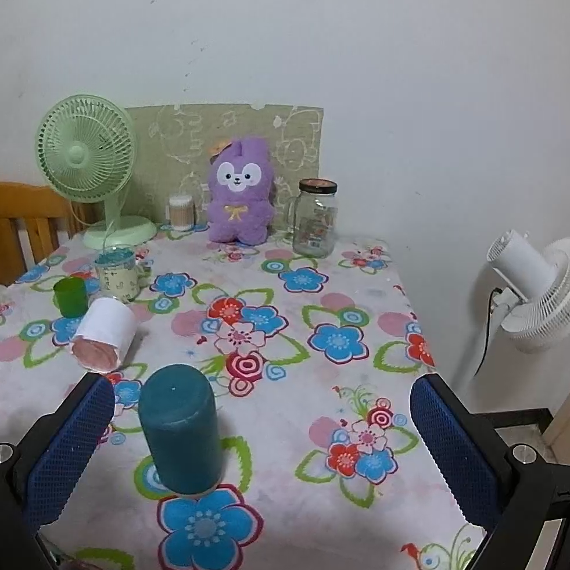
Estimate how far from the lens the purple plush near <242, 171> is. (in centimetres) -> Somewhere near 71 cm.
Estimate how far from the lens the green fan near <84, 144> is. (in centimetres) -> Somewhere near 57 cm.
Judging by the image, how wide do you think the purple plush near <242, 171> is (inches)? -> Probably around 5 in.
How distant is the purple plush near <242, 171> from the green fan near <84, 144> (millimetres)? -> Approximately 322 mm.
